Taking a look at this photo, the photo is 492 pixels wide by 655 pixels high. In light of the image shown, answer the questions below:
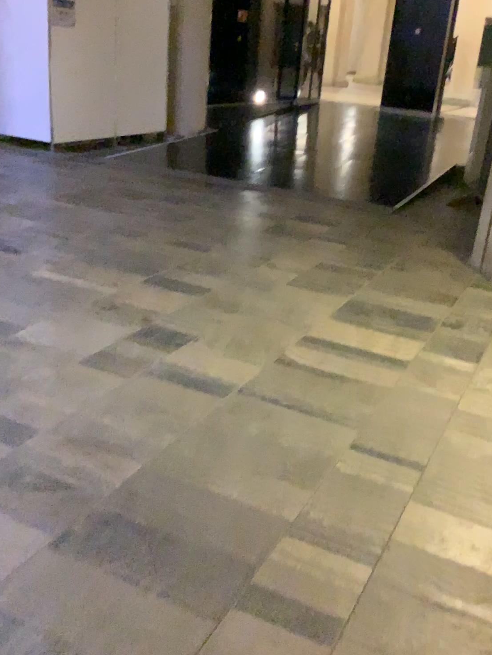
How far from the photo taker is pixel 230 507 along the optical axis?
239cm

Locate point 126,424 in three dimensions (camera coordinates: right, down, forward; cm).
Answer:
(-48, 39, 287)

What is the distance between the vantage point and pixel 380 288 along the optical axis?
187 inches

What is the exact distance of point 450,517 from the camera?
2.43 meters

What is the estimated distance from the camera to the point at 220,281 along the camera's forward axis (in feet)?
15.3

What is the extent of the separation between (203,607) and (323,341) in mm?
2079

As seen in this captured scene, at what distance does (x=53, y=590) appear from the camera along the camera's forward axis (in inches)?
78.4

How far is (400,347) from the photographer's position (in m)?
3.83

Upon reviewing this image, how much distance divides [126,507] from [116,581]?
35cm

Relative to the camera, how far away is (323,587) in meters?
2.07

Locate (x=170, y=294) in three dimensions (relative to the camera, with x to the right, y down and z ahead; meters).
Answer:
(-0.46, -0.20, 4.35)

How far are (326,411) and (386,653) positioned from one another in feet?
4.41

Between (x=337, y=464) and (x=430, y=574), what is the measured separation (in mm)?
634

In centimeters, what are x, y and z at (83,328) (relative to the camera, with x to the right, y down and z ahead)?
(-85, 0, 374)

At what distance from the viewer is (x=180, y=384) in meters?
3.24

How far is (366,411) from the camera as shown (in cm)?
313
